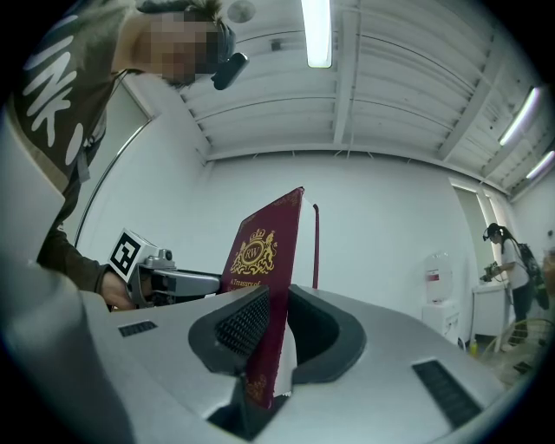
* **distant one of the surface at (369, 172), the surface at (164, 165):** the surface at (369, 172)
* **the surface at (281, 247) to the surface at (169, 243) dist:** 1749 mm
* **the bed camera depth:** no bed in this image
* **camera depth of the book:** 135 mm
